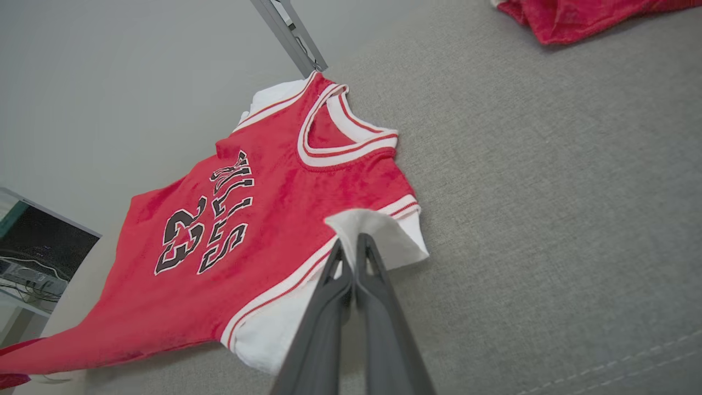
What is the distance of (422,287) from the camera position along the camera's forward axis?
0.15 m

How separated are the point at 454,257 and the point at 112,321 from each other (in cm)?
32.4

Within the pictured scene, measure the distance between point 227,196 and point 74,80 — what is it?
0.71 m

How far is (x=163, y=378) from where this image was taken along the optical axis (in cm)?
21.6

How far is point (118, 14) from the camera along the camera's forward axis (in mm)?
559

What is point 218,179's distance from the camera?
1.073ft

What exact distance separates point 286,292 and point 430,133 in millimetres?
157

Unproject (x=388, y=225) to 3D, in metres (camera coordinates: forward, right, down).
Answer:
(0.125, 0.017, 0.003)

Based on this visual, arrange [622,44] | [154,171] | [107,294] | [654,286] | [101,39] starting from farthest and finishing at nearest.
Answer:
[154,171] > [101,39] > [107,294] > [622,44] > [654,286]

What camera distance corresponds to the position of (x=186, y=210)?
333mm

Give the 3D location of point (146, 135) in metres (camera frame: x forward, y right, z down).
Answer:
(0.754, -0.575, -0.238)

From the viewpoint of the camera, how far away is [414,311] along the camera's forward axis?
147 mm

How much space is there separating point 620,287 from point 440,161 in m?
0.12

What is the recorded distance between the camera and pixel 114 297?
304 mm

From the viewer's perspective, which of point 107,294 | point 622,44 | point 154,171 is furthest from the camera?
point 154,171

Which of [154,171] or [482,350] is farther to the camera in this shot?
[154,171]

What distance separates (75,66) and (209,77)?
0.992ft

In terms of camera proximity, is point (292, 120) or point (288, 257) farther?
point (292, 120)

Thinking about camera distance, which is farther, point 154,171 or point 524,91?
point 154,171

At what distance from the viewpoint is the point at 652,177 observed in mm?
124

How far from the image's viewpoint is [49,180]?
0.80 meters

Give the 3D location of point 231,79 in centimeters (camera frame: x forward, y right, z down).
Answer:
(68.9, -30.3, -35.9)

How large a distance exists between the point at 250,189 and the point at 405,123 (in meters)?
0.16
